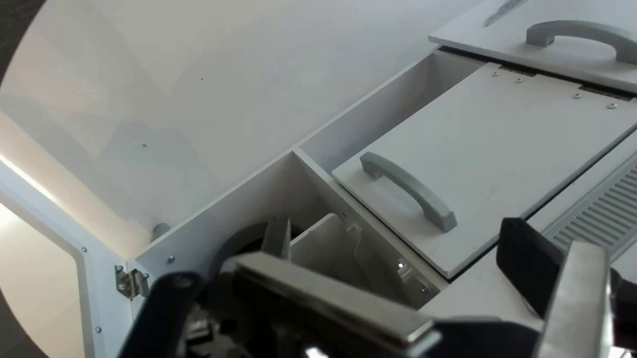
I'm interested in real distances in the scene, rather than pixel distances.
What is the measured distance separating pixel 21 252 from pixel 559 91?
0.620 meters

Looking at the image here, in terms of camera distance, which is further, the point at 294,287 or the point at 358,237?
the point at 358,237

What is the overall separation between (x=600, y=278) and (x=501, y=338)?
1.41 inches

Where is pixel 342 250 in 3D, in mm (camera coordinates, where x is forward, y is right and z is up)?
(434, 26, -80)

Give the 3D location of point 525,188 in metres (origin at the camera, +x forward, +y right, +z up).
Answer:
(0.337, 0.179, -0.009)

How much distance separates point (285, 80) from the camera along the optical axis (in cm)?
53.8

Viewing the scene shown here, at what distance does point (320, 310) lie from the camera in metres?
0.083

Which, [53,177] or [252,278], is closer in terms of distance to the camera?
[252,278]

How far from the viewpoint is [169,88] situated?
479 mm

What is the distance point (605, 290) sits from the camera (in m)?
0.098

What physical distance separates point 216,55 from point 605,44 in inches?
17.12

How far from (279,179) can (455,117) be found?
0.771 feet

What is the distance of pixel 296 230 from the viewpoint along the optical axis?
510 mm

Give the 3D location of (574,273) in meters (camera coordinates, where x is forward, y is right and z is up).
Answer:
(0.105, 0.069, -0.026)

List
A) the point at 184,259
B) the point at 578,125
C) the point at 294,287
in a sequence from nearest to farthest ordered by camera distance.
the point at 294,287 → the point at 578,125 → the point at 184,259

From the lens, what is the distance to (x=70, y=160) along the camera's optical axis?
1.542 ft

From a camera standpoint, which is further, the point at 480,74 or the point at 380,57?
the point at 380,57

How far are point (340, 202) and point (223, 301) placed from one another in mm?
327

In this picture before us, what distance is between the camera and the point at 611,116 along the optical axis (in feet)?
1.167

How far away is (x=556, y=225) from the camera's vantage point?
311 mm

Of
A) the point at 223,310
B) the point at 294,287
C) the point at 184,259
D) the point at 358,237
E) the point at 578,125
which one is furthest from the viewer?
the point at 184,259

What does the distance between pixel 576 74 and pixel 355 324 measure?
431 millimetres

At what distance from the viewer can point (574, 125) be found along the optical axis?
1.191 ft
